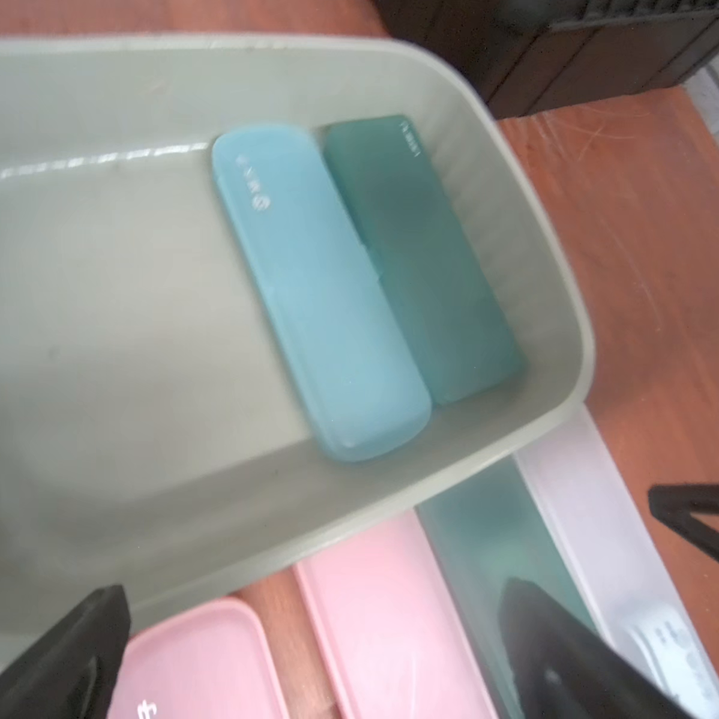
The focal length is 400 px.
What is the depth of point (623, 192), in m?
0.393
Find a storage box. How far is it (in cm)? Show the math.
Location: (68, 440)
Edges: (121, 37), (255, 579)
Apparent size = √((255 − 121)² + (579 − 37)²) = 558 px
Actual size ≈ 25.7 cm
Depth = focal length × actual size / apparent size = 400 × 25.7 / 558 = 18.4 cm
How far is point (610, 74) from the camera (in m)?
0.357
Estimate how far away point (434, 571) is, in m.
0.234
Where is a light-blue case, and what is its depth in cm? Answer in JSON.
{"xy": [352, 367], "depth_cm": 24.0}
